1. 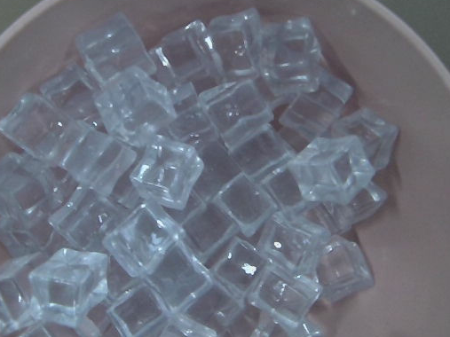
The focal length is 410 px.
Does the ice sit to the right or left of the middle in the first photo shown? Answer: Right
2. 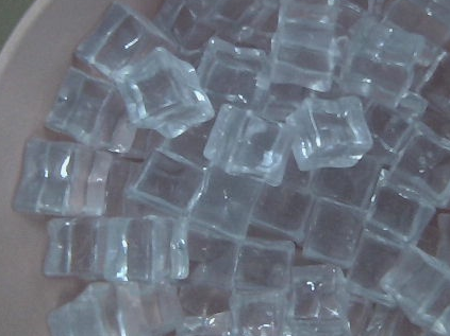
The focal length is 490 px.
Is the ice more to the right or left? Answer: Right
